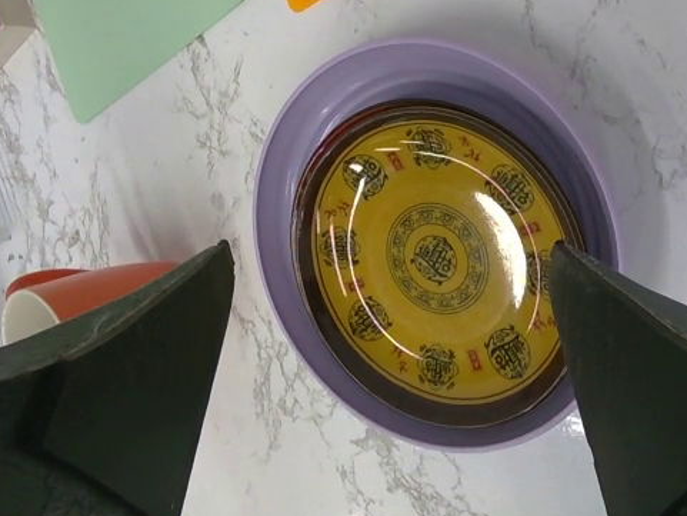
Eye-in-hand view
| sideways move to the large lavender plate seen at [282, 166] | Left by 2.4 in. |
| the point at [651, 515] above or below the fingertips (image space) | Below. |
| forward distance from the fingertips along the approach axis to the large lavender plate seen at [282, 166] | 5.0 in. |
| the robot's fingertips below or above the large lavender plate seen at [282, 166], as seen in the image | Below. |
